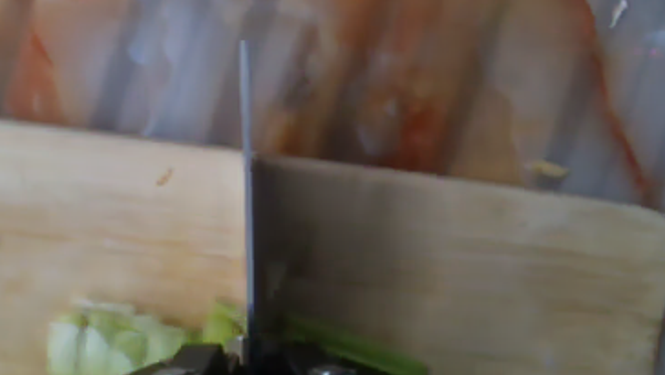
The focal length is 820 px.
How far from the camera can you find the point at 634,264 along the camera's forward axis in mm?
301

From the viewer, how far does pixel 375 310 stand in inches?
11.39

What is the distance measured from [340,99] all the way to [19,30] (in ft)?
0.37

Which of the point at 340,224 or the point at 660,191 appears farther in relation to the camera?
the point at 660,191

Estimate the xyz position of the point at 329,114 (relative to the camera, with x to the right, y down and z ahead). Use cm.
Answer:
(-0.1, -2.6, 29.4)

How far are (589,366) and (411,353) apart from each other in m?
0.06

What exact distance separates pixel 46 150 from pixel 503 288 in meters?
0.16

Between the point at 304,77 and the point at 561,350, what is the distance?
0.430 feet

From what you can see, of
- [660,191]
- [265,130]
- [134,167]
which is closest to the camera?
[134,167]

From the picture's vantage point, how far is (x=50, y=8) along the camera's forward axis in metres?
0.27

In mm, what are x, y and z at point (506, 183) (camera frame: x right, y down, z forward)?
(63, -2, 308)

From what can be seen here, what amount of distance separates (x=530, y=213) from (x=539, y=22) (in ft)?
0.23

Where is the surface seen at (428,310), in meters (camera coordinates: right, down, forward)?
(0.033, 0.042, 0.292)

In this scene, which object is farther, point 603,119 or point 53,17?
point 603,119

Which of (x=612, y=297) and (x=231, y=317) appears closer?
(x=231, y=317)

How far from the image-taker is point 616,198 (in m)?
0.32

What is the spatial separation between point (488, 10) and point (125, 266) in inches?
6.12

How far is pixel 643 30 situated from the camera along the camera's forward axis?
12.10 inches

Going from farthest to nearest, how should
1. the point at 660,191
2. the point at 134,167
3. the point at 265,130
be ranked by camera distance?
the point at 660,191 → the point at 265,130 → the point at 134,167

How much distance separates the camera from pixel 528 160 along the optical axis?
30.8cm

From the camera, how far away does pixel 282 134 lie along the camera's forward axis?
29.2 centimetres

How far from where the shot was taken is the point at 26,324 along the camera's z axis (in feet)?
0.88

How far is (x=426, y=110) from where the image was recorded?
0.30 m
